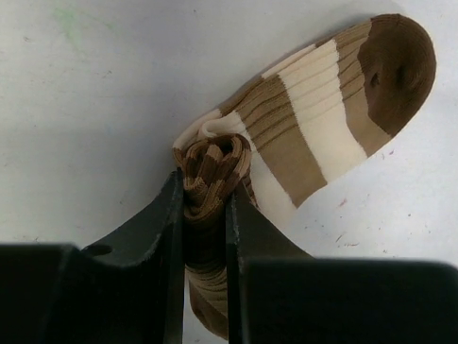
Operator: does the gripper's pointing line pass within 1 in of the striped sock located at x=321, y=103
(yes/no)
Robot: No
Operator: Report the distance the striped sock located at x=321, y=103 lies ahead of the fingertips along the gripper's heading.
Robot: 38 mm
